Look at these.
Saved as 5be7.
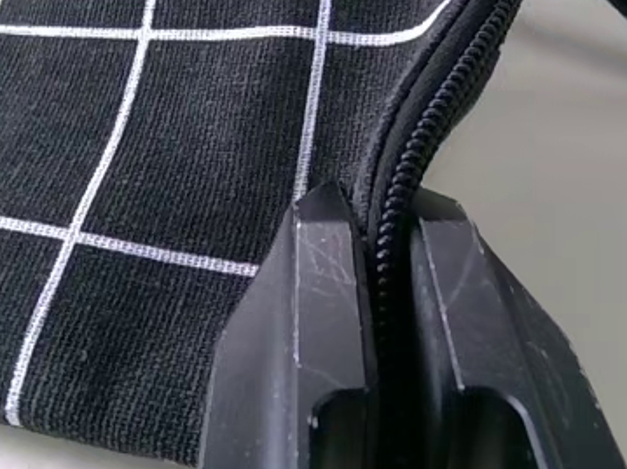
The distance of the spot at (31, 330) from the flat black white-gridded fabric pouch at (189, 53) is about 56 millimeters.
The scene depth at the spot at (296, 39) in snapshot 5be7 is 118 millimeters.
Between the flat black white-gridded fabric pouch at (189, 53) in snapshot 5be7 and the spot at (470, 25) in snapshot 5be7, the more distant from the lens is the flat black white-gridded fabric pouch at (189, 53) in snapshot 5be7.
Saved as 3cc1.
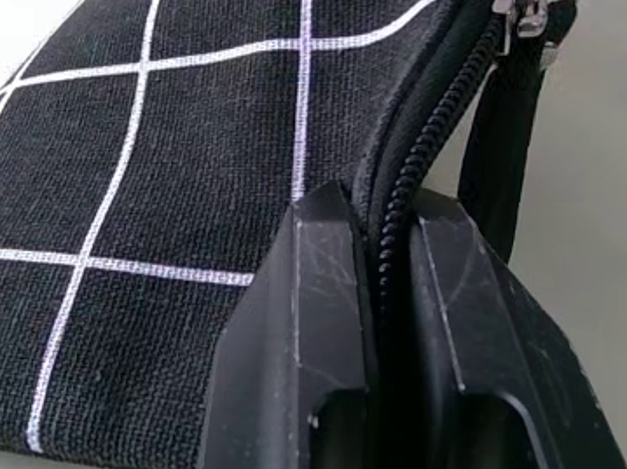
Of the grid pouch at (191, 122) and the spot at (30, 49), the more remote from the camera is the spot at (30, 49).
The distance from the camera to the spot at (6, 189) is 128 millimeters.
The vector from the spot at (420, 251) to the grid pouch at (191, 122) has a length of 64 millimeters.
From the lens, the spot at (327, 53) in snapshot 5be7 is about 115 millimeters away.
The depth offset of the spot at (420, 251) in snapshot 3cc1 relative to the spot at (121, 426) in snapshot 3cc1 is -25 millimeters.
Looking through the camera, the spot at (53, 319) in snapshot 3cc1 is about 108 millimeters away.
